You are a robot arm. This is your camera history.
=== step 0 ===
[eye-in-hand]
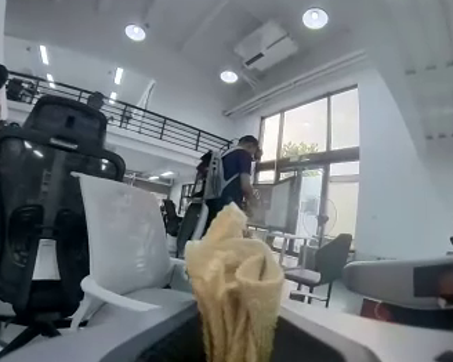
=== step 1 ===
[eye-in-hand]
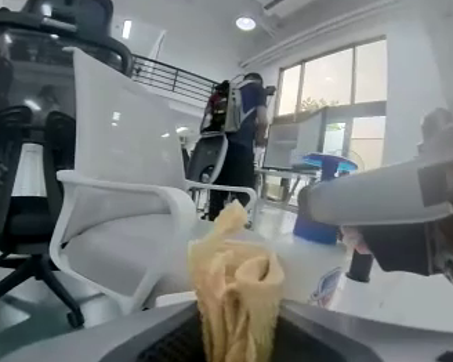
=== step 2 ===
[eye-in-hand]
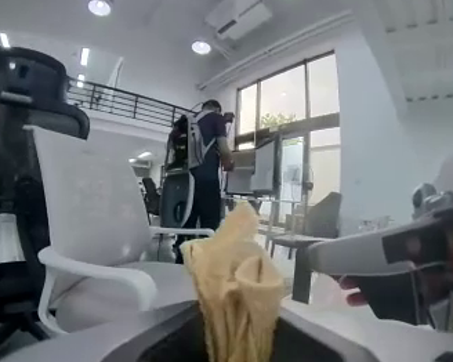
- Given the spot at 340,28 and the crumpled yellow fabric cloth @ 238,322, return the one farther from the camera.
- the spot at 340,28
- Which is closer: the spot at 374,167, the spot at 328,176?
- the spot at 374,167
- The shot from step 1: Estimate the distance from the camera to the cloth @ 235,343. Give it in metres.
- 0.08 metres
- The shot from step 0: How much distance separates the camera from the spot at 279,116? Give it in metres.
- 5.59 metres
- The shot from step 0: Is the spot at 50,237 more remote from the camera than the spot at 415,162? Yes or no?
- no
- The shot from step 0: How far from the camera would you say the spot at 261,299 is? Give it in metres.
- 0.07 metres
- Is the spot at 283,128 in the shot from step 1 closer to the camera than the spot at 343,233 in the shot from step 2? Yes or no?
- yes
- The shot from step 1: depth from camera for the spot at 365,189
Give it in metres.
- 0.09 metres
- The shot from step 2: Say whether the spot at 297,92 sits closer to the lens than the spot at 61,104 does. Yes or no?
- no
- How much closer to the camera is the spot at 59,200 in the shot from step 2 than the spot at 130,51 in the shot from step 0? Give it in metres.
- 4.15 metres
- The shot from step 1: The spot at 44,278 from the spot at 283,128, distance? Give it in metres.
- 1.93 metres
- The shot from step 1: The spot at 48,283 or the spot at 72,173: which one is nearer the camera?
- the spot at 72,173
